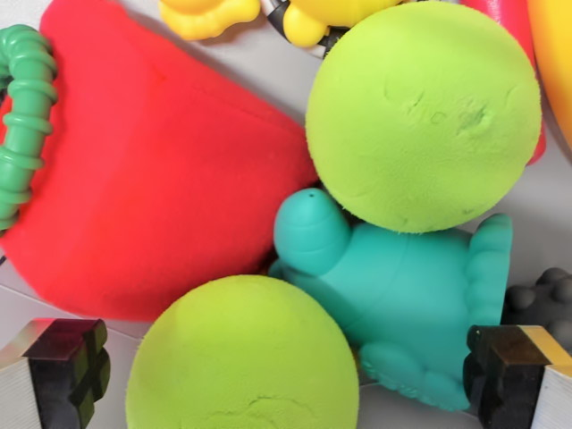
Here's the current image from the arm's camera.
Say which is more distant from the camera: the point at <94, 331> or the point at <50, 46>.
the point at <50, 46>
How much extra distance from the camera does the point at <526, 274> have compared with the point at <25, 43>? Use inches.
1.7 inches
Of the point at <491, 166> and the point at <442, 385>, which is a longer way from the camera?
the point at <442, 385>
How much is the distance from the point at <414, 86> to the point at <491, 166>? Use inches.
1.0 inches
